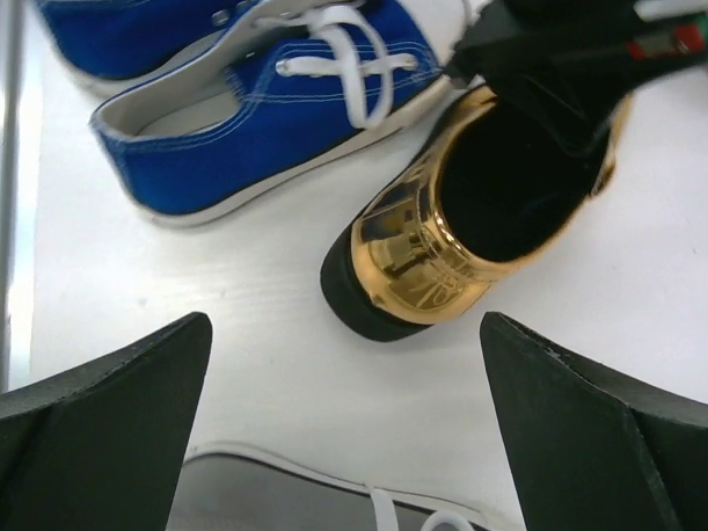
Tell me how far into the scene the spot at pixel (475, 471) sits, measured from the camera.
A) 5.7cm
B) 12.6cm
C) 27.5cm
C
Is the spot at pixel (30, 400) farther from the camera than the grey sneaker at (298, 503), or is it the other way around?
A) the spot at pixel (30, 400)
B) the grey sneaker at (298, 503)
B
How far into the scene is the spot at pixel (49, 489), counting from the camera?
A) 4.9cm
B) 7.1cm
B
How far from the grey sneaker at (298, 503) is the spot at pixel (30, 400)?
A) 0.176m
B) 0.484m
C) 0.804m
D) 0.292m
A
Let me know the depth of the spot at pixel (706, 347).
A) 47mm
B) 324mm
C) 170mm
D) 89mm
B
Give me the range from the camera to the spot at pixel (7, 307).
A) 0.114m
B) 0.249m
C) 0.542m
B
